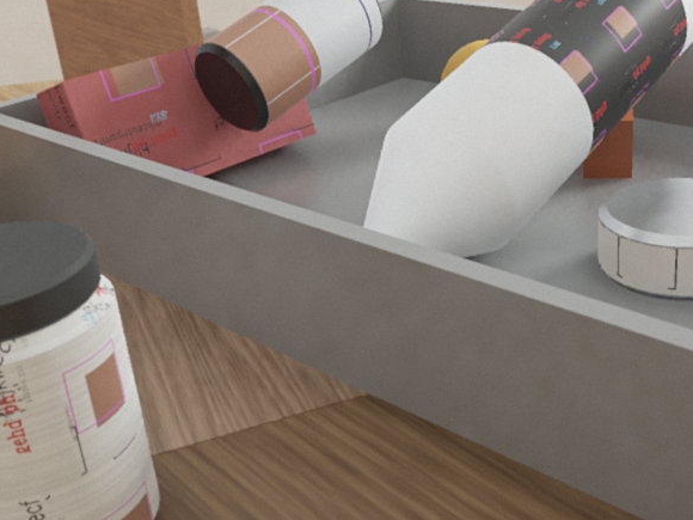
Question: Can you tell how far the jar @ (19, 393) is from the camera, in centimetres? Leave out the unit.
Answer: 32.0

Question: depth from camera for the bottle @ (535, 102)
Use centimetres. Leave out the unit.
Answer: 52.2

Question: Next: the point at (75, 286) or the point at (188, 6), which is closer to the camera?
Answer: point at (75, 286)

